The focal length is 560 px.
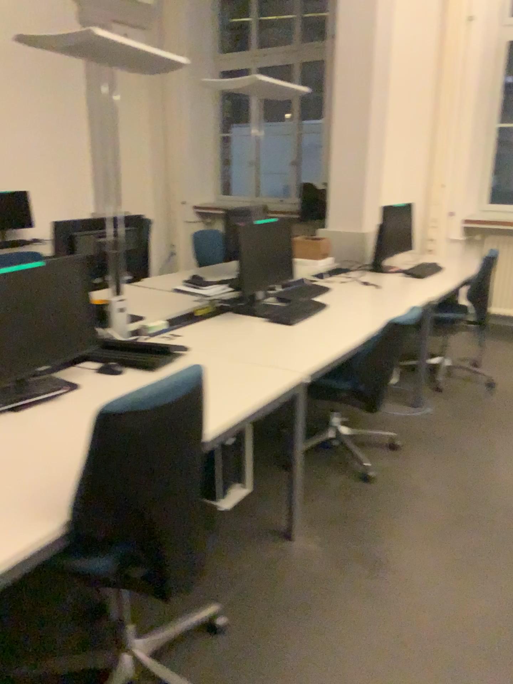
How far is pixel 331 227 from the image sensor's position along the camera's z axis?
479 centimetres

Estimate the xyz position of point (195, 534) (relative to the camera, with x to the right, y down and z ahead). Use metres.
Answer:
(-0.25, 0.83, 2.33)

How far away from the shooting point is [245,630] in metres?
1.87

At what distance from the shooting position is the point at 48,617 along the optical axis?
75.3 inches

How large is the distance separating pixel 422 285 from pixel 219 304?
1393mm

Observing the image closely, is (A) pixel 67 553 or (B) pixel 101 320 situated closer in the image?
(A) pixel 67 553

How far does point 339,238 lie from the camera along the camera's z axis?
4.69 metres

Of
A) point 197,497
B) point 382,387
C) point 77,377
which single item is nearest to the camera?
point 77,377

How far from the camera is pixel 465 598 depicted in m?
2.02

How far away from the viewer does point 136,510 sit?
134 centimetres

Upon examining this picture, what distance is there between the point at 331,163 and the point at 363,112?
1.50 ft

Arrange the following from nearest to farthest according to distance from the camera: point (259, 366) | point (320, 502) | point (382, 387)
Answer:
point (259, 366), point (320, 502), point (382, 387)

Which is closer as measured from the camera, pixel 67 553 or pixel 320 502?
pixel 67 553

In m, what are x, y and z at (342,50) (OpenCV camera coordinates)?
(0.69, -2.26, 4.50)

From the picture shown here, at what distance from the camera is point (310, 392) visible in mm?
3309

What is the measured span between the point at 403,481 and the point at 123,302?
178 cm

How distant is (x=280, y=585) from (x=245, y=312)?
137 centimetres

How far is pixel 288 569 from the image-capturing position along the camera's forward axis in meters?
2.16

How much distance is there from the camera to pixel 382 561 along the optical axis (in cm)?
220

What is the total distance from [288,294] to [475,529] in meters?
1.62

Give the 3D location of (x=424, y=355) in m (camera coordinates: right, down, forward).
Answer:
(1.26, 0.16, 4.20)

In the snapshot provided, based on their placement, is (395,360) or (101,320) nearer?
(101,320)

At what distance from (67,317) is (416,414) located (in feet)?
7.44
